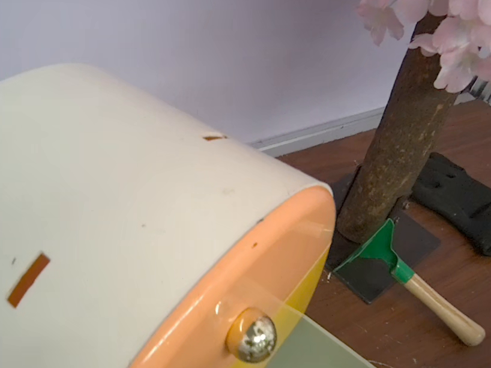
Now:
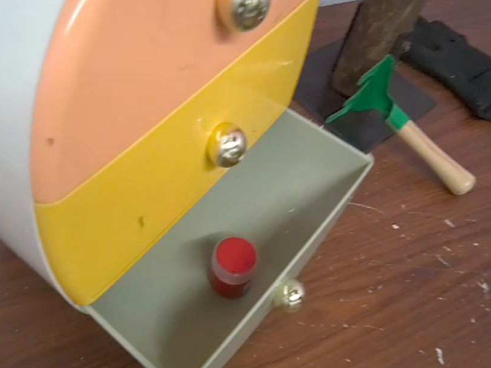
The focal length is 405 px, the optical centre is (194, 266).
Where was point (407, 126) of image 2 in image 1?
[413, 280]
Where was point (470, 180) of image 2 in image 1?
[481, 332]
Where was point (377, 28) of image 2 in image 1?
[377, 193]
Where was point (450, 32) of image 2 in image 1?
[449, 164]
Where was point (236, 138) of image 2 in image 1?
out of view
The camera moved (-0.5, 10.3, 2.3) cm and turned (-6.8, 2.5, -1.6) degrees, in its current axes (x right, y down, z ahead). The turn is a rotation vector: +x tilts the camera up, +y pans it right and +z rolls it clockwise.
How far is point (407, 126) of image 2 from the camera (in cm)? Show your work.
Same point in image 1: (413, 280)
Lens distortion: small, but non-square pixels can throw off triangulation
Estimated depth ≈ 42.0 cm
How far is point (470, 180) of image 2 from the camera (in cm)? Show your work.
Same point in image 1: (481, 332)
Lens distortion: small, but non-square pixels can throw off triangulation
Estimated depth ≈ 41.0 cm
